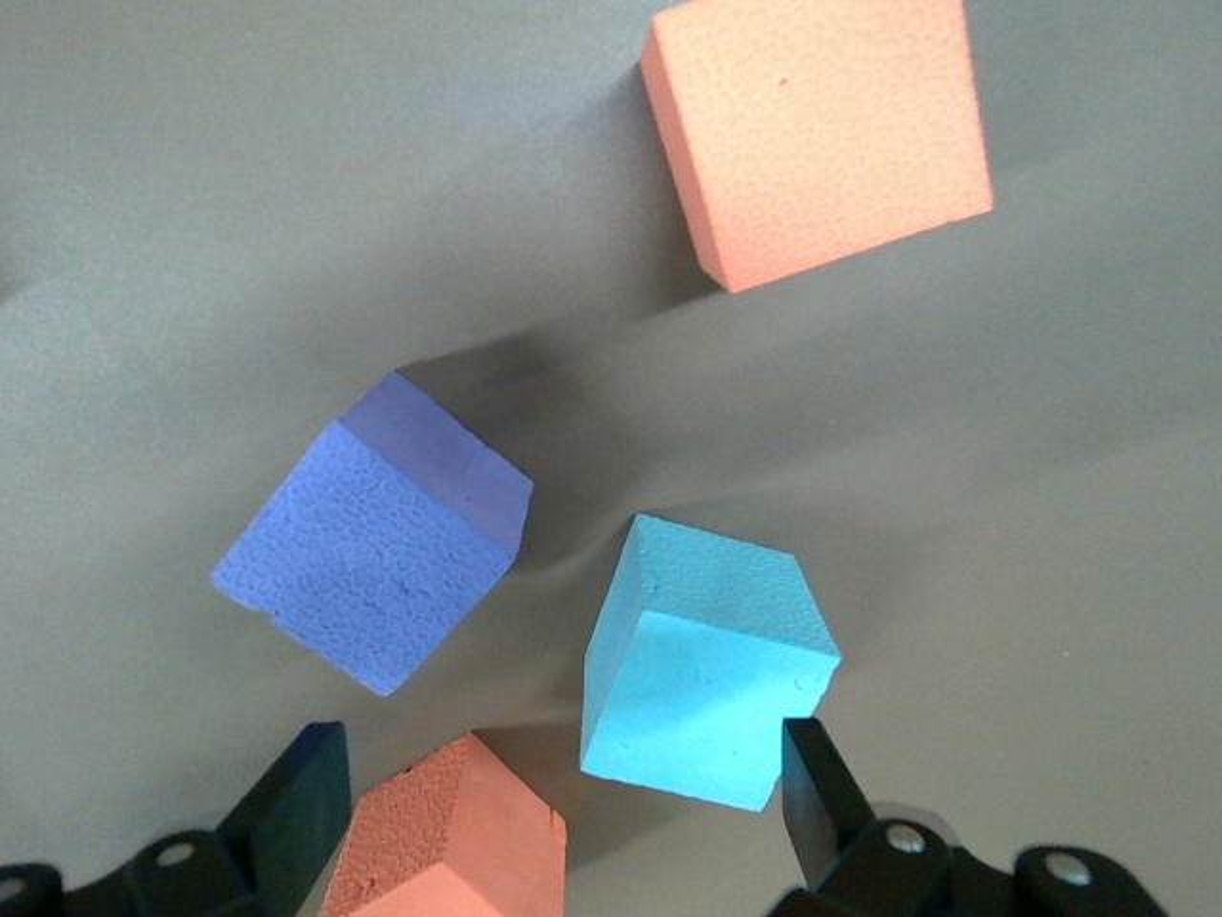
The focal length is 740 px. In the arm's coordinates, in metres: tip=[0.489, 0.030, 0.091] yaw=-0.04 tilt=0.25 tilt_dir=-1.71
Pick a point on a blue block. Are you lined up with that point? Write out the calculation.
Blue block: at (707, 660)
Spot straight below the gripper: (587, 533)
Offset right in the picture ≈ 0.035 m
Offset up in the picture ≈ -0.010 m
Picture right, in the arm's axes = (cos(yaw), sin(yaw)) = (cos(-0.04), sin(-0.04)) = (0.999, -0.040)
Picture up, in the arm's axes = (-sin(yaw), cos(yaw)) = (0.040, 0.999)
Move = offset right × picture right + offset up × picture up = 0.035 × (0.999, -0.040) + (-0.010) × (0.040, 0.999) = (0.035, -0.011) m
Target = tip + move = (0.489, 0.030) + (0.035, -0.011) = (0.524, 0.019) m
Distance to move = √(0.035² + (-0.011)²) = 0.037 m
Lined up (within 0.02 m)? 0.037 ≥ 0.02, so no
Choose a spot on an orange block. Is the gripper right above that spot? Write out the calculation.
Orange block: at (447, 841)
Spot straight below the gripper: (587, 533)
Offset right in the picture ≈ -0.046 m
Offset up in the picture ≈ -0.090 m
Picture right, in the arm's axes = (cos(yaw), sin(yaw)) = (cos(-0.04), sin(-0.04)) = (0.999, -0.040)
Picture up, in the arm's axes = (-sin(yaw), cos(yaw)) = (0.040, 0.999)
Move = offset right × picture right + offset up × picture up = -0.046 × (0.999, -0.040) + (-0.090) × (0.040, 0.999) = (-0.050, -0.088) m
Target = tip + move = (0.489, 0.030) + (-0.050, -0.088) = (0.439, -0.058) m
Distance to move = √((-0.050)² + (-0.088)²) = 0.101 m
Lined up (within 0.02 m)? 0.101 ≥ 0.02, so no
